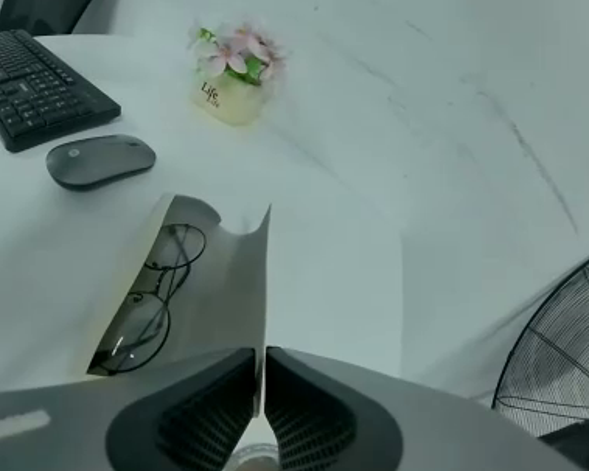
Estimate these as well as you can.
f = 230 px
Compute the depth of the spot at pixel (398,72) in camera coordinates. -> about 0.360 m
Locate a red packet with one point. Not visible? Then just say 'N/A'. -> N/A
